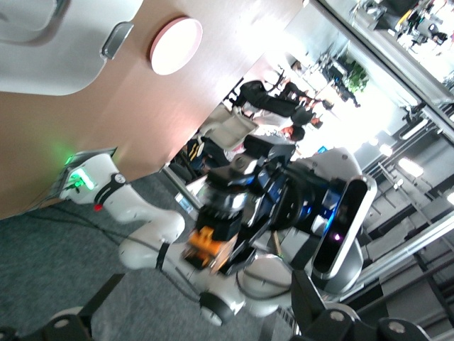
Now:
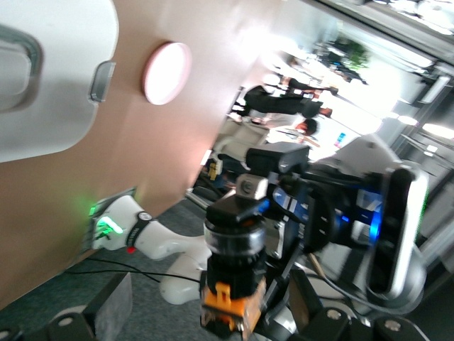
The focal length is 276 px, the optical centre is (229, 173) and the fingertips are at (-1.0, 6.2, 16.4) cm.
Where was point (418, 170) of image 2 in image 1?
[373, 183]
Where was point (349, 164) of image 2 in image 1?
[322, 168]
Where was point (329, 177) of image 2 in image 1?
[304, 174]
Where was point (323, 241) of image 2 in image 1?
[286, 223]
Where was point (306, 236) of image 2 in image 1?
[274, 216]
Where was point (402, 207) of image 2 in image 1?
[354, 211]
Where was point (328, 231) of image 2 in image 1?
[293, 217]
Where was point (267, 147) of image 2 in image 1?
[261, 137]
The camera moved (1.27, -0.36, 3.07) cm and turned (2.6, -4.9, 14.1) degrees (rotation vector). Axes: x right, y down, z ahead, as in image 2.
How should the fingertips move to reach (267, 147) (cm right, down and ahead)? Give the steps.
Same point in image 1: (261, 137)
Lens distortion: small
Corrected for the turn = (261, 137) rotated by (-2.6, 4.9, -14.1) degrees = (276, 140)
Parallax in x = 276 − 267 = 9 px, too small to triangulate
Estimated depth ≈ 23.2 cm
Right of the camera = (x − centre x) × depth / focal length = (267 − 229) × 23.2 / 276 = 3.2 cm
Down from the camera = (y − centre y) × depth / focal length = (147 − 173) × 23.2 / 276 = -2.2 cm
Offset = (right, down, depth) − fingertips = (3.2, -2.2, 23.2) − (-1.0, 6.2, 16.4) = (4.2, -8.4, 6.8) cm
Would the fingertips close on that exact spot? no
